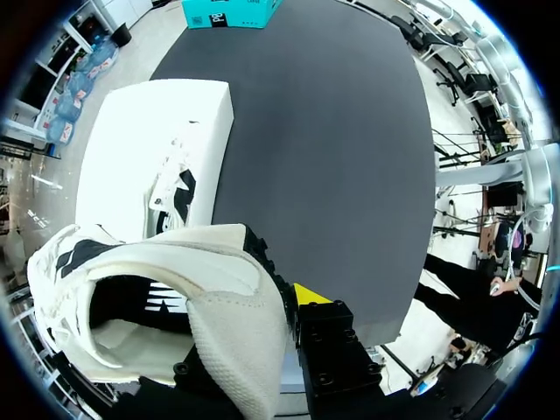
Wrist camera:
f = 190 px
the surface at (318, 171) depth (from camera): 416 mm
the surface at (251, 211) depth estimate: 399 mm
estimated 3D distance, the surface at (243, 154) to the surface at (374, 254): 420 mm
depth of the surface at (420, 161): 464 mm
camera depth of the surface at (368, 293): 451 mm
the surface at (398, 200) distance from viewpoint: 453 mm
camera-to-surface at (374, 254) distance: 447 mm
3D distance between the surface at (368, 293) and the surface at (420, 161): 458 mm
